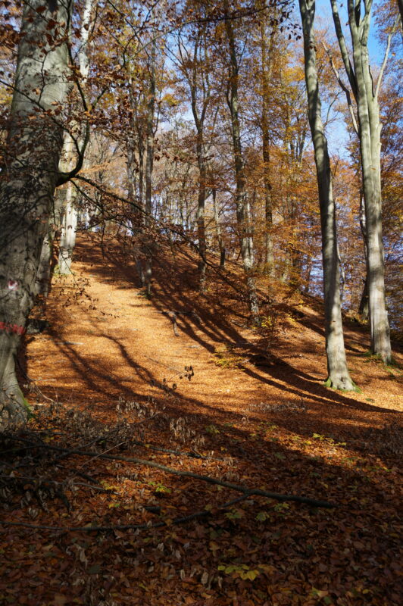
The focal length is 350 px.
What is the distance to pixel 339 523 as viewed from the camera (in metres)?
3.10

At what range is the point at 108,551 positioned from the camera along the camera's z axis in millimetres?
2609

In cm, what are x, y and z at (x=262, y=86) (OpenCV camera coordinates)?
(294, -1042, 1695)

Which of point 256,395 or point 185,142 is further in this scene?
point 185,142

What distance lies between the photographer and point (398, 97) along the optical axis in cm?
1848

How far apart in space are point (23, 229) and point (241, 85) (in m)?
17.0

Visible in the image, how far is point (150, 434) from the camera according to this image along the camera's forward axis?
4957 mm

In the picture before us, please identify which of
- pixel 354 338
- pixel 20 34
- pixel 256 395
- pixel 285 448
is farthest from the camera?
pixel 354 338

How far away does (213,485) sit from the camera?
3.64m

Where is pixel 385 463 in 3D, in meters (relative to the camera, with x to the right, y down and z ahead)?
(2.28, 2.00, 4.37)

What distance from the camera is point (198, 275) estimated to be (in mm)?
20219

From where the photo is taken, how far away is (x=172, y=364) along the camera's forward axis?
36.8 feet

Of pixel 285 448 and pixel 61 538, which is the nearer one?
pixel 61 538

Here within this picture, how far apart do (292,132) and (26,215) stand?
64.8ft

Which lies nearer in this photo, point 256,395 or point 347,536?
point 347,536

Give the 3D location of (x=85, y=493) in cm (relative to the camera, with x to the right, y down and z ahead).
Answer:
(-109, 179, 331)

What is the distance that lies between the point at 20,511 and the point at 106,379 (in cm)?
618

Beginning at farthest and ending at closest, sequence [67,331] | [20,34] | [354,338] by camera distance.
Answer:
[354,338], [67,331], [20,34]

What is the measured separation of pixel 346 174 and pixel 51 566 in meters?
28.5

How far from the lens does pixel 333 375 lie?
31.3 feet

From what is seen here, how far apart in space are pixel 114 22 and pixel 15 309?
434 centimetres

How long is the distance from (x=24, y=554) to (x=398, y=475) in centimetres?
386

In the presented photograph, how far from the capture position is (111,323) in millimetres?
14852
